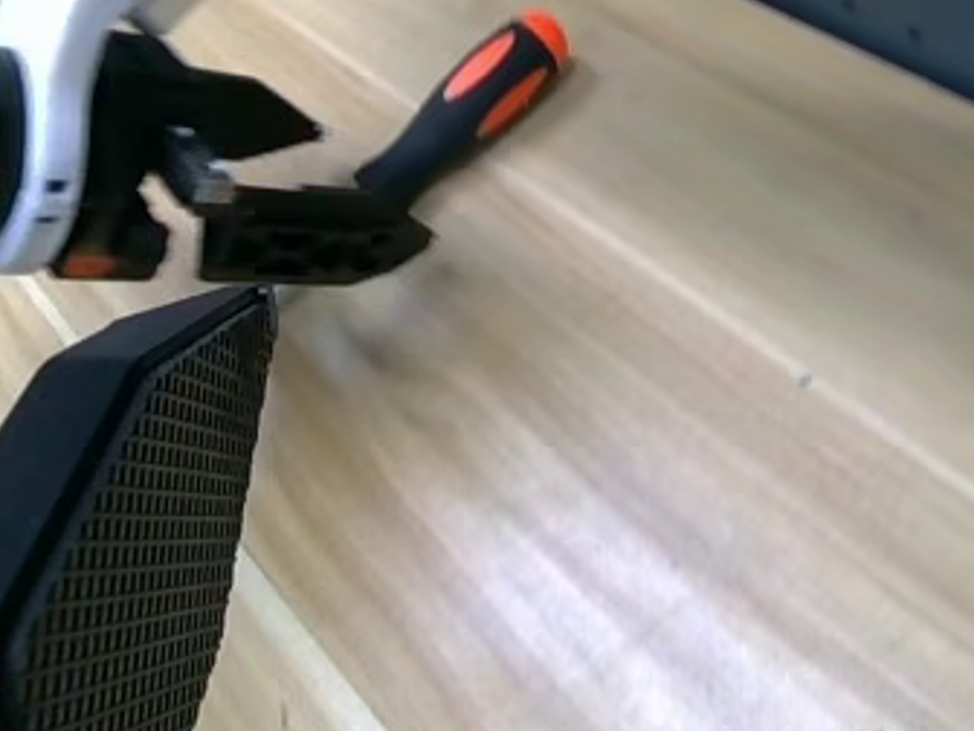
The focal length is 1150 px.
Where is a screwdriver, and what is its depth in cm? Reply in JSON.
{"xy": [508, 71], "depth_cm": 38.6}
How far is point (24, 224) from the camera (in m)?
0.28
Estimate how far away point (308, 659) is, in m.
0.30
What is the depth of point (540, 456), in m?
0.31
